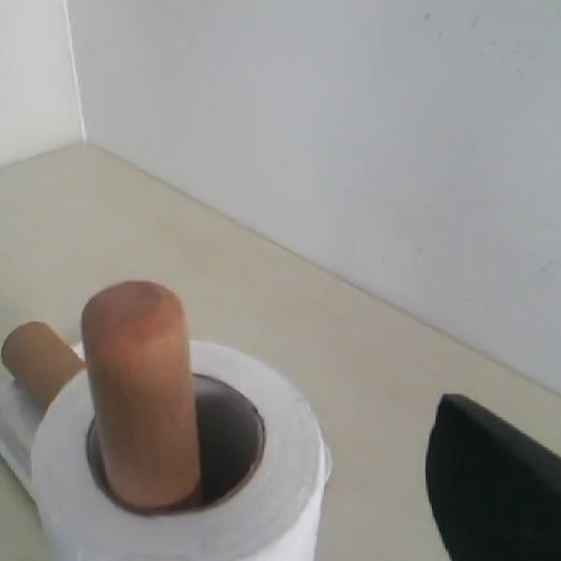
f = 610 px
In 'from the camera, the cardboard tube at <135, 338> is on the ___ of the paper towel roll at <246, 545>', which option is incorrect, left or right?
right
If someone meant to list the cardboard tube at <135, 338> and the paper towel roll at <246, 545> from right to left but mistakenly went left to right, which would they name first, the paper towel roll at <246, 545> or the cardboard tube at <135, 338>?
the cardboard tube
